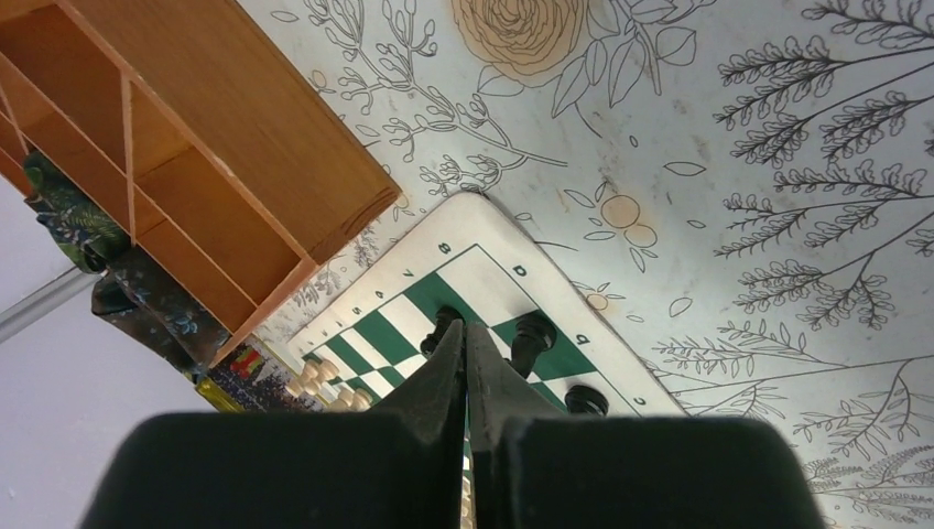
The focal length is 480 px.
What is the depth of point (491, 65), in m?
0.136
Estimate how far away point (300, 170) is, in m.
0.172
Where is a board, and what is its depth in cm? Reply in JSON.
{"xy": [465, 263], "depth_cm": 20.0}
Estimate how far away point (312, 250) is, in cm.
16.6
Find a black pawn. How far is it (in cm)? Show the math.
Pixel: (585, 401)
Opposite edges: (565, 398), (607, 401)
Size in the image = sqrt((607 - 565)^2 + (401 - 398)^2) = 42 px
Actual size ≈ 1.8 cm
Depth = focal length * actual size / size in the image = 480 * 1.8 / 42 = 20.6 cm
